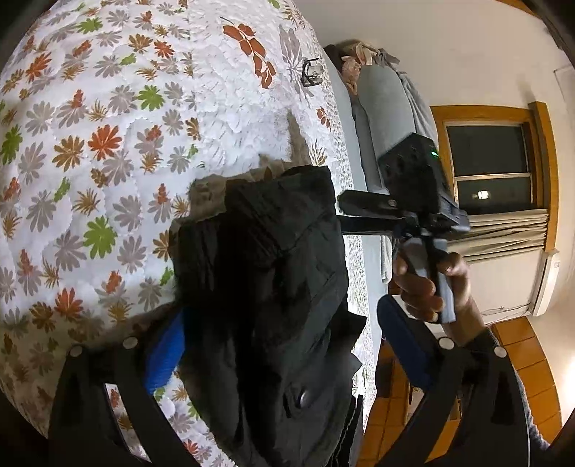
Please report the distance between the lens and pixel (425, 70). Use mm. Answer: ~1300mm
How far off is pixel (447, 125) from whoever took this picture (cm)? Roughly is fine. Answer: ~151cm
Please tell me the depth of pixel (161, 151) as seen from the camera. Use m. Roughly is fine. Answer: ~0.08m
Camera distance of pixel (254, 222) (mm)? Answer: ~93mm
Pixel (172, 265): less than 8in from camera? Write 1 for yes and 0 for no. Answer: 1
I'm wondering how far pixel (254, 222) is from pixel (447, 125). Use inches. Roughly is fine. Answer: ~91in
